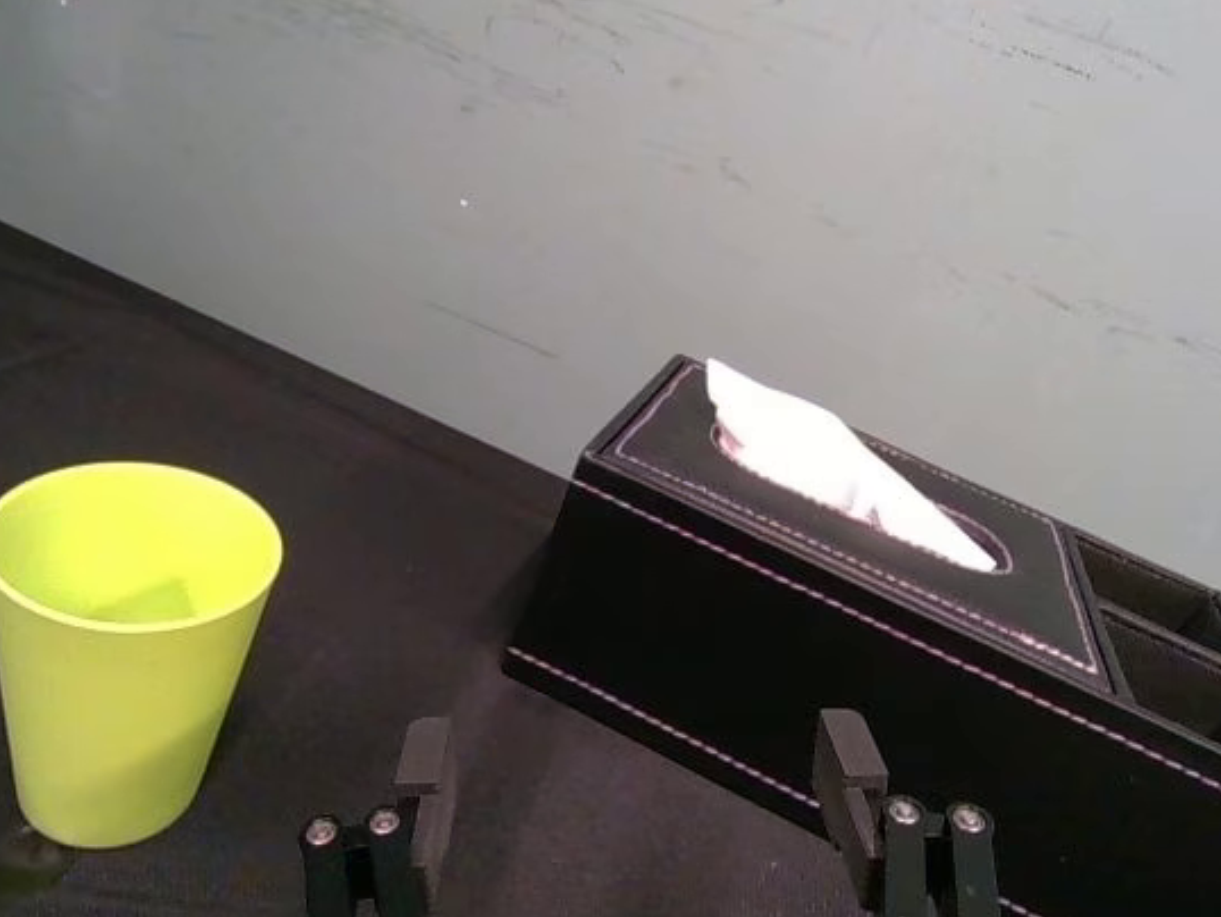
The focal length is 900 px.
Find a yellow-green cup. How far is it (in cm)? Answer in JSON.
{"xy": [128, 570], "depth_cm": 23.5}
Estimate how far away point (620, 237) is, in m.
0.663
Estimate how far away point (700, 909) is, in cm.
26.6
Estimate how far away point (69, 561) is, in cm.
22.3
